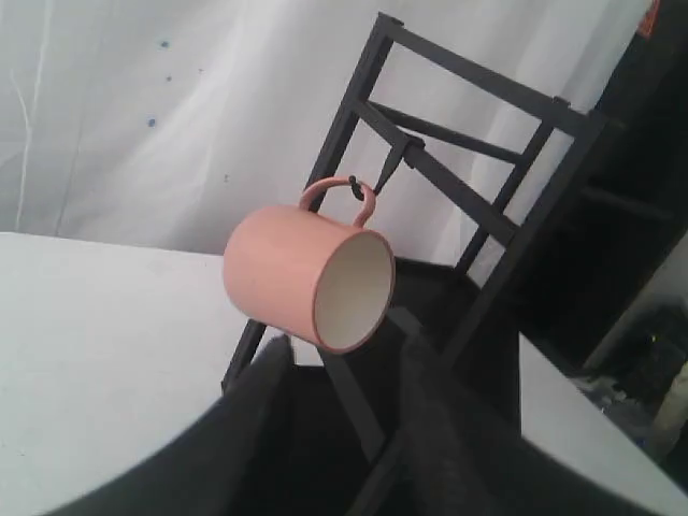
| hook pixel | (x=356, y=184) |
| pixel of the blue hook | no blue hook in view |
